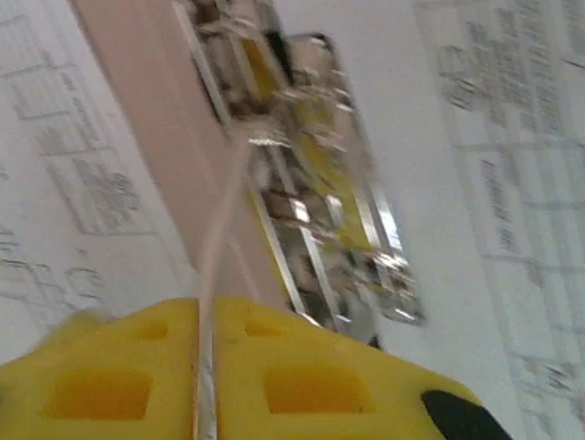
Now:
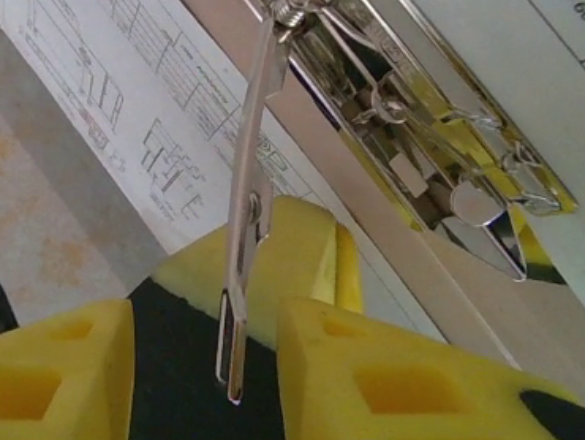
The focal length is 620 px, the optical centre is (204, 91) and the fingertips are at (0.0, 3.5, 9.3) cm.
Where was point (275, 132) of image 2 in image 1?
[143, 181]
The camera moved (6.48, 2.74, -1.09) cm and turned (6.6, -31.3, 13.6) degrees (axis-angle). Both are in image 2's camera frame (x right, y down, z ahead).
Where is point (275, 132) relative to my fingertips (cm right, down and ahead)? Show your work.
In image 1: (143, 181)
Lens distortion: small
With the camera's turn undone = (143, 181) rotated by (-6.6, 31.3, -13.6) degrees = (540, 241)
Shift in x = 540 - 275 = 265 px
Pixels from centre = 540 - 204 = 336 px
Depth = (focal length * move right - pixels from centre * move ahead) / shift = (620 * 6.48 - 336 * (-1.09)) / 265 = (4017.6 - (-366.24)) / 265 = 4383.84 / 265 = 16.5 cm
Right of the camera = (x - centre x) * depth / focal length = (275 - 204) * 16.5 / 620 = 1.9 cm
Down from the camera = (y - centre y) * depth / focal length = (132 - 91) * 16.5 / 620 = 1.1 cm
Offset = (right, down, depth) - fingertips = (1.9, 1.1, 16.5) - (0.0, 3.5, 9.3) = (1.9, -2.4, 7.2) cm
Between the fingers? no
